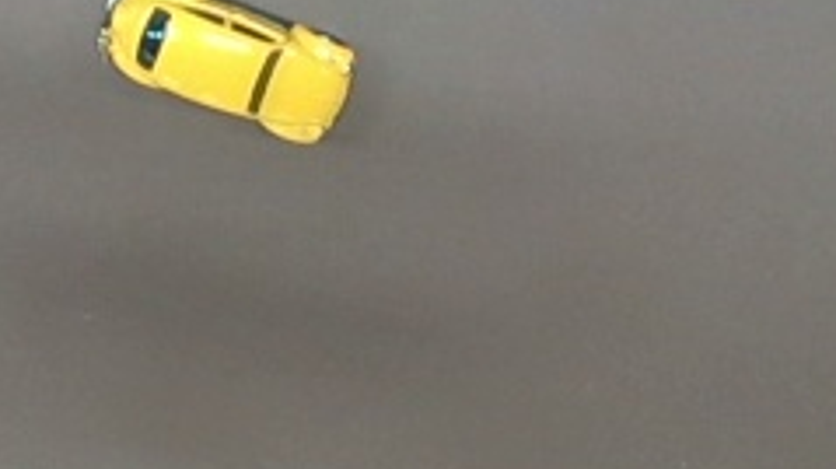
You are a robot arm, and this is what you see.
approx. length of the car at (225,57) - 11 centimetres
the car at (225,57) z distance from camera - 56 centimetres
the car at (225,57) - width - 5 centimetres
